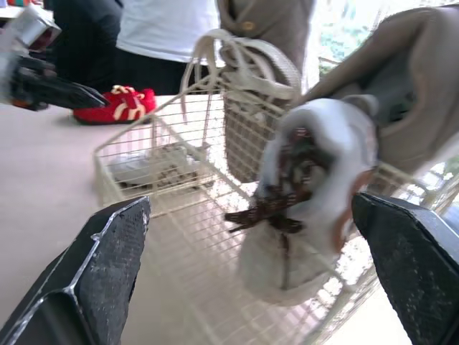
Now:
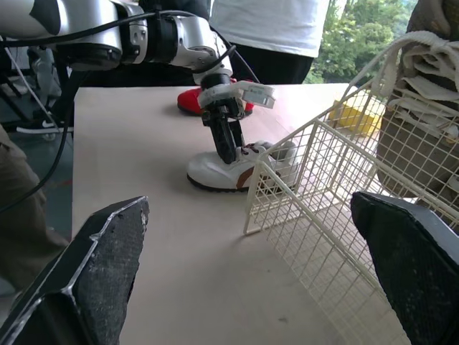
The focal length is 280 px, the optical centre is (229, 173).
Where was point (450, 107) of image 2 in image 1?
[256, 95]
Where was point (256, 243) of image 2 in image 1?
hidden
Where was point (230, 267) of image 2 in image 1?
hidden
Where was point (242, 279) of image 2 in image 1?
hidden
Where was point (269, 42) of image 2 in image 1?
[179, 55]
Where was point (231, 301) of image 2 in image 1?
hidden
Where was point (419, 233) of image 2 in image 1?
on the gripper
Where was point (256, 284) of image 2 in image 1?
hidden
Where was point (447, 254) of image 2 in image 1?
on the gripper
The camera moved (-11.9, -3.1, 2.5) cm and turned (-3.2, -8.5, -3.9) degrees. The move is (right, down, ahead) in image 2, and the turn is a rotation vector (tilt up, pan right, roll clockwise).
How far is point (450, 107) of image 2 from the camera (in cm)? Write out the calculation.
Same point in image 1: (256, 95)
Lens distortion: too large to triangulate
Estimated depth: about 23.6 cm
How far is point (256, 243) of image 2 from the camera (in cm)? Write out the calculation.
Same point in image 1: hidden, so can't triangulate
Estimated depth: about 32.9 cm
